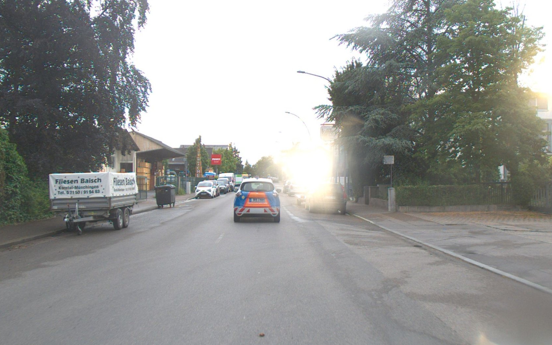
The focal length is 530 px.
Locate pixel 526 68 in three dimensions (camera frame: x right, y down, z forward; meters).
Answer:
(13.63, -5.41, 28.91)

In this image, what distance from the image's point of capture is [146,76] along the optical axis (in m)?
26.3

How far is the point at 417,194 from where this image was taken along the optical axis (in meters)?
24.2

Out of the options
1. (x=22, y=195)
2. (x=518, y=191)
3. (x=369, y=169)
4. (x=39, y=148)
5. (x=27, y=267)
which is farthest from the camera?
(x=369, y=169)

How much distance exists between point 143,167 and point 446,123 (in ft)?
169

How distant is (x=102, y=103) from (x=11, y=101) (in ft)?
11.8

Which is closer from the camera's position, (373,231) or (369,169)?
(373,231)

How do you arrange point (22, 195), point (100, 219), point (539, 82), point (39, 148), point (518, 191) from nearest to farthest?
point (100, 219) < point (22, 195) < point (39, 148) < point (518, 191) < point (539, 82)

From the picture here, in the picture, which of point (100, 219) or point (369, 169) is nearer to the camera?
point (100, 219)

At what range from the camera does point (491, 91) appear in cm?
2383

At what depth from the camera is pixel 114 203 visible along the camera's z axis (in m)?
16.3

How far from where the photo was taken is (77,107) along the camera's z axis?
2353 cm

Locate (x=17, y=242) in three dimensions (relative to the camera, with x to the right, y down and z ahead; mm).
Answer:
(-6641, 1724, 13589)

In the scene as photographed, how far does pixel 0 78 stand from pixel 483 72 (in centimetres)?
2435

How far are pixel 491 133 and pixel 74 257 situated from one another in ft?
60.9

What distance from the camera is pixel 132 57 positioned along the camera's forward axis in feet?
83.0

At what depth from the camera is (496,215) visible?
21930mm

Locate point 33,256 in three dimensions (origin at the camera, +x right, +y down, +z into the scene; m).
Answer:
(-5.37, 1.77, 11.70)

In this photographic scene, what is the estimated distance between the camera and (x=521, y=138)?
2499 centimetres

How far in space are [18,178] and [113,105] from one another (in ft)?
18.9

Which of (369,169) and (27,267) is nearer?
(27,267)

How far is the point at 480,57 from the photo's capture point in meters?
27.1

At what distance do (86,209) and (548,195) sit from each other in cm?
1903
